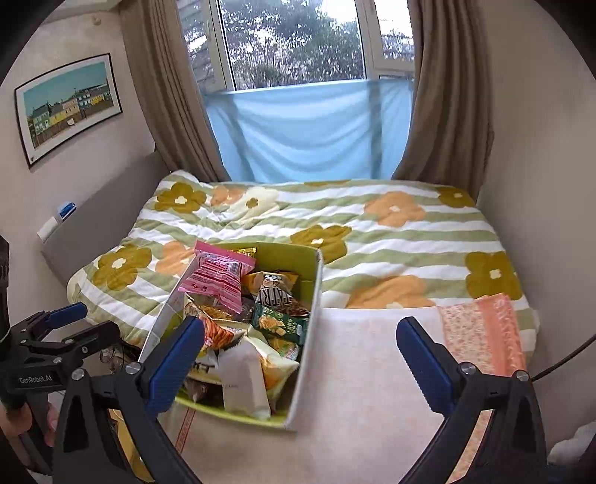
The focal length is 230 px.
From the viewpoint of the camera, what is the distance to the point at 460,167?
1026 millimetres

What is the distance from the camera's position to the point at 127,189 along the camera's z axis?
1.054 meters

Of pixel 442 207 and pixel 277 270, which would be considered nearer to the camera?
pixel 277 270

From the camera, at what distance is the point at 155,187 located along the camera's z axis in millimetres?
1255

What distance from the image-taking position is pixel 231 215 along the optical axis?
1.098 metres

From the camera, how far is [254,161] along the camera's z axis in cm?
150.7

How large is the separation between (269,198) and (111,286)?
0.878 metres

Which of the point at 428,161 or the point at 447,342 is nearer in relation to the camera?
the point at 447,342

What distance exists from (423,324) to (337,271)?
39.2cm

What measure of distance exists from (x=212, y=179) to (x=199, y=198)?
368 millimetres

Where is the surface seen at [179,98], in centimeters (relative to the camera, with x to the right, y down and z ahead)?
(-77.3, -100.2, 107.4)

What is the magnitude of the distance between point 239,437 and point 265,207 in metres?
0.991

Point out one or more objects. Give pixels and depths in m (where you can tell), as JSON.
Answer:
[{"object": "towel", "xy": [365, 372], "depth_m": 0.337}, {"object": "blue cloth", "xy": [309, 130], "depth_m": 1.302}, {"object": "box", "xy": [309, 283]}]

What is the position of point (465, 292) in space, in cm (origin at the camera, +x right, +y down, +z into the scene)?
(54.3, 12.7, 58.8)

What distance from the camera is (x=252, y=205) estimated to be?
1.121 meters

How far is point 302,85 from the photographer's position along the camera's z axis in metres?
1.130

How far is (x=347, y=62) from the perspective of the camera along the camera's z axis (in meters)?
1.040

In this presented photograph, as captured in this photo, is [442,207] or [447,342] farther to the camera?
[442,207]
